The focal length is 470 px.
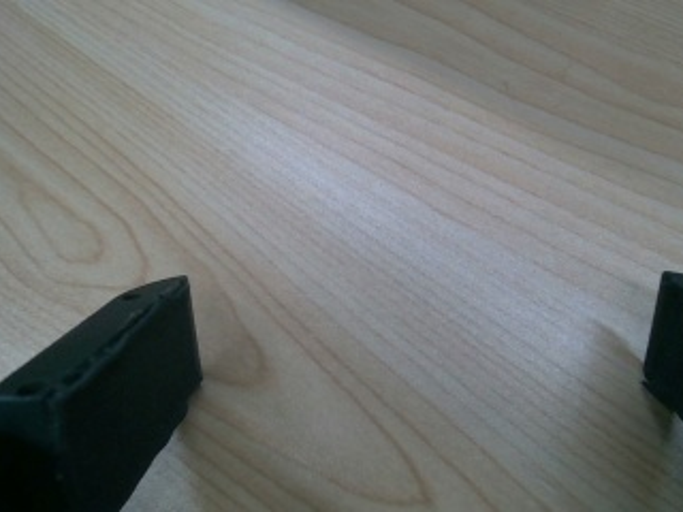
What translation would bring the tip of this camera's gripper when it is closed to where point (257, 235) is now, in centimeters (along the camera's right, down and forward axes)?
(-3.9, -1.1, 0.5)

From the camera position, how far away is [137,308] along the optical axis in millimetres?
72

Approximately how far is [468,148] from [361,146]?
0.029 meters

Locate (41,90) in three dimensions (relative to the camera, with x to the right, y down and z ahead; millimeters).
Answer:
(-87, -48, 142)

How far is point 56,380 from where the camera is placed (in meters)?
0.056

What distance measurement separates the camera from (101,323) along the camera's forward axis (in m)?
0.069

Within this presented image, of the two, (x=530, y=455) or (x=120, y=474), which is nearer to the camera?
(x=120, y=474)

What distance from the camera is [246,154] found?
127 millimetres

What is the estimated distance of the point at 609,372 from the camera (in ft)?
0.310

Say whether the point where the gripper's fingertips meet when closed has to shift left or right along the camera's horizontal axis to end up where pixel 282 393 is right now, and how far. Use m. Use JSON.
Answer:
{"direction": "left", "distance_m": 0.031}

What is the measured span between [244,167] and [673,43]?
0.449ft

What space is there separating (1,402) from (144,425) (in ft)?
0.066

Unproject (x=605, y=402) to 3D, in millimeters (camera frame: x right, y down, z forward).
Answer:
(55, 31, 92)

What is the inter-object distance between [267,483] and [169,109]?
102 mm

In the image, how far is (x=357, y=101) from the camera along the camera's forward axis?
0.436 ft

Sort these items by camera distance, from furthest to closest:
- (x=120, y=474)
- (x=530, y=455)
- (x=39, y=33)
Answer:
(x=39, y=33)
(x=530, y=455)
(x=120, y=474)

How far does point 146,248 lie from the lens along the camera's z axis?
0.383ft

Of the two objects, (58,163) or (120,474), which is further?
(58,163)

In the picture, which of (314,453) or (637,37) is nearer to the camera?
(314,453)

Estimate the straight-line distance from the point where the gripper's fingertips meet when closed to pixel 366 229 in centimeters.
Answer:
1.8

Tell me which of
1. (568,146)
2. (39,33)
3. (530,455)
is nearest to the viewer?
(530,455)

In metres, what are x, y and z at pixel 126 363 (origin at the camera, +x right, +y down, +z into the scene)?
(-0.029, 0.015, 0.065)

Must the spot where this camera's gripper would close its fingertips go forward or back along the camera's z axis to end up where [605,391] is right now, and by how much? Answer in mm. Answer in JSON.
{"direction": "back", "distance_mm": 18}

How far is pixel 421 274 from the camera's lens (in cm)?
10.8

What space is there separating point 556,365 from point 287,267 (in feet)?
0.211

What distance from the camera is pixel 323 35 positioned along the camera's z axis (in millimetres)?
146

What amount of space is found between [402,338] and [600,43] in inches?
4.49
